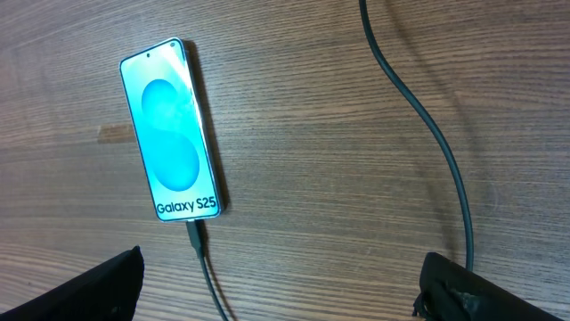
Query: So how long's the phone at (158, 86)? Report lengths in cm. Number only.
Result: 15
